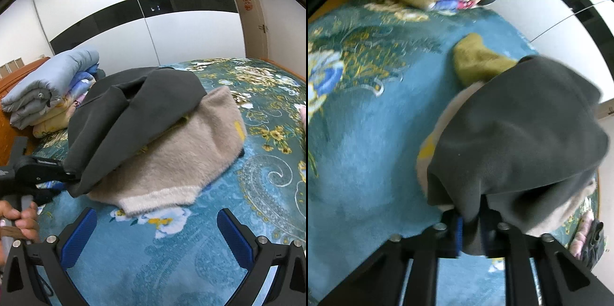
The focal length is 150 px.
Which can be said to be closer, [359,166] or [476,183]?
[476,183]

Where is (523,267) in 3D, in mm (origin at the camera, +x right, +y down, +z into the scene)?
(26, 49, 43)

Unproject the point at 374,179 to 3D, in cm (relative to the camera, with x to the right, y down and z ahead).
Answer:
(-10.7, 3.2, 15.3)

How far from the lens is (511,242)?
0.061 meters

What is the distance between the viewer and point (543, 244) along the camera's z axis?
2.24 inches

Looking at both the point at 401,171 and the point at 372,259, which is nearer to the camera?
the point at 372,259

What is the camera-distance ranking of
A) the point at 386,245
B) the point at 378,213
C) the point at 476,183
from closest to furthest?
the point at 386,245, the point at 476,183, the point at 378,213

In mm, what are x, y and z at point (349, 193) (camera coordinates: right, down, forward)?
(-140, 47, 135)

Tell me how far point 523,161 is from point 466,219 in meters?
0.059

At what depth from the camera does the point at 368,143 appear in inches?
6.06

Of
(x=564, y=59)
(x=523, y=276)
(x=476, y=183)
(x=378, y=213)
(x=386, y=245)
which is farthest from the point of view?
(x=564, y=59)

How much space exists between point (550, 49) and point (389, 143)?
1614 millimetres

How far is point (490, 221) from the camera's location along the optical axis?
0.083 meters

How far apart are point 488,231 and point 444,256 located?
0.097 feet

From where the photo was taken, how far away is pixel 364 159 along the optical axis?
15.1 cm

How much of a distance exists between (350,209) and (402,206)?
0.073m

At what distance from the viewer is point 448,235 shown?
74mm

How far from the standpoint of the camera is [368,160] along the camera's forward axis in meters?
0.153

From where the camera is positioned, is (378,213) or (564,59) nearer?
(378,213)

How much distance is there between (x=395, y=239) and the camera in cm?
6.5

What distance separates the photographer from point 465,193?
0.095 meters

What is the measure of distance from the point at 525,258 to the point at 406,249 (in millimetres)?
60

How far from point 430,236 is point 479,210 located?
0.134 ft
